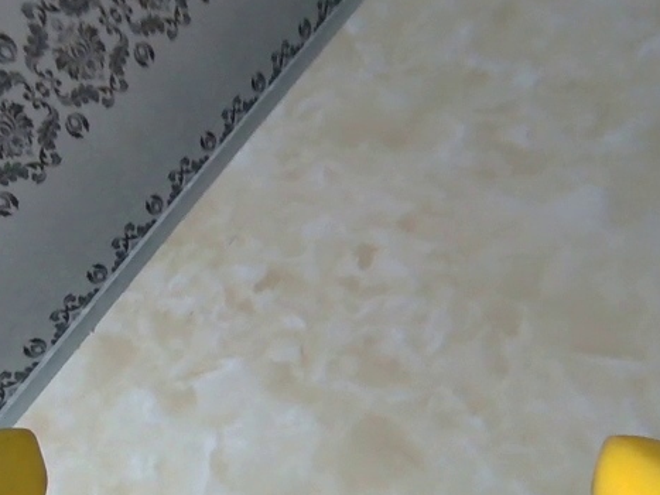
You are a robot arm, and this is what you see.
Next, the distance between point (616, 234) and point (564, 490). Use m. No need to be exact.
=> 0.10 m.
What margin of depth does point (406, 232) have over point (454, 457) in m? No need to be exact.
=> 0.06 m.
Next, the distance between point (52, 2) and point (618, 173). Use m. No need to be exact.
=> 0.28 m.
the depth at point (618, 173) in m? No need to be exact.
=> 0.23 m.
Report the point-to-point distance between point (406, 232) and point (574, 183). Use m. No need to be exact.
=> 0.07 m.
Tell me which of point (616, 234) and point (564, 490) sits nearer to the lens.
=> Point (564, 490).
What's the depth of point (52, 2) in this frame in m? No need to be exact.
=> 0.28 m.
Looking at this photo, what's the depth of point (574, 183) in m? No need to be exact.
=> 0.24 m.
